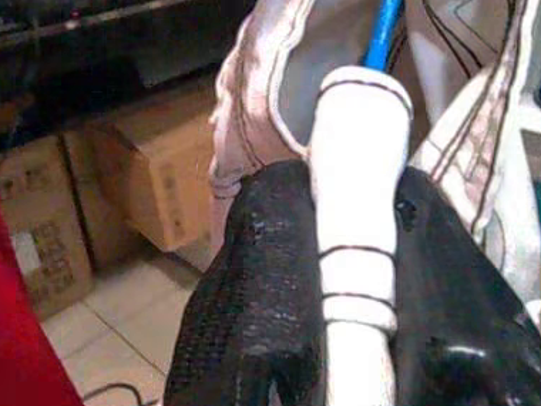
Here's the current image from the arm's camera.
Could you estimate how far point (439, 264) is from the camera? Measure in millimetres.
Looks like 67 millimetres.
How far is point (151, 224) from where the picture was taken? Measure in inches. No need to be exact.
The depth is 43 inches.
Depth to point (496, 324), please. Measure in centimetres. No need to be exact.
It's about 6 centimetres away.
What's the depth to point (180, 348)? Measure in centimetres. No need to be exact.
I'd say 6 centimetres.
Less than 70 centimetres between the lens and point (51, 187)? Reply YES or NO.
NO
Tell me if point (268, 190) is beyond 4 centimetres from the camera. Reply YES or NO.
YES
